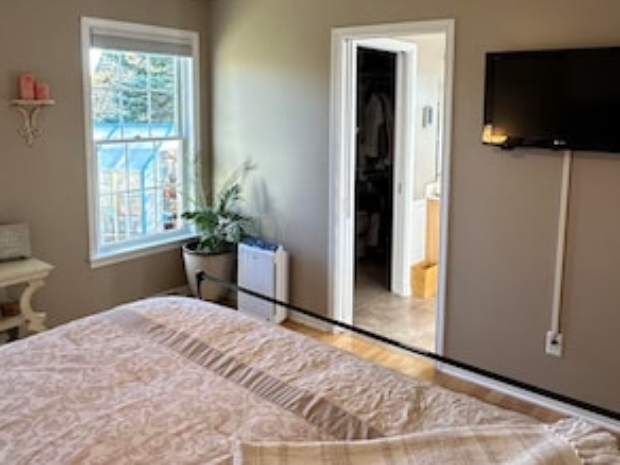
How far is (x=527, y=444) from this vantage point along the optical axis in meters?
1.40

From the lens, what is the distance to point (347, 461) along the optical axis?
1.39 metres

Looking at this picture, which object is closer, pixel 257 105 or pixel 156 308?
pixel 156 308

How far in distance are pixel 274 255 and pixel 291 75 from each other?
4.09 ft

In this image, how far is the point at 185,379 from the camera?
182 cm

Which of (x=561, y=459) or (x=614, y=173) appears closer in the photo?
(x=561, y=459)

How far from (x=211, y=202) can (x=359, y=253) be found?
5.61 feet

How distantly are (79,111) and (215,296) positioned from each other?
1.56 m

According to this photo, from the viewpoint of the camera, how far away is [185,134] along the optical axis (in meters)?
4.18

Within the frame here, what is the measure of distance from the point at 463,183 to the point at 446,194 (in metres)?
0.12

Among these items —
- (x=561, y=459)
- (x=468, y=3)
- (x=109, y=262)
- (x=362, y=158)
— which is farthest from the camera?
(x=362, y=158)

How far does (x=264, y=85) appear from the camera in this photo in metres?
3.82

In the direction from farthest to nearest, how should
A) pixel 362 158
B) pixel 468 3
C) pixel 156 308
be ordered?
pixel 362 158 → pixel 468 3 → pixel 156 308

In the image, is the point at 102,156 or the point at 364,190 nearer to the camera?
the point at 102,156

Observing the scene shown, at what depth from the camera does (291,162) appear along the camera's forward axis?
3.81 metres

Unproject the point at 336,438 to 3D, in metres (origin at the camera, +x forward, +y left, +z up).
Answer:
(1.52, -0.08, -0.53)

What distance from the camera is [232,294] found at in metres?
4.09

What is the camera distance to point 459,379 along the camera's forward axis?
3.23 metres

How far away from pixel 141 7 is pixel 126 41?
264 mm

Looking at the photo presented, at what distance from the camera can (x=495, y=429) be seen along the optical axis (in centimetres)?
145

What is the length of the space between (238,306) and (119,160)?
1.34 m

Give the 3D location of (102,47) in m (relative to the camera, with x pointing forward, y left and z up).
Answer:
(3.52, 1.35, 1.23)

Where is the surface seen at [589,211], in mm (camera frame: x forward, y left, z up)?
(2576, -1351, 117)
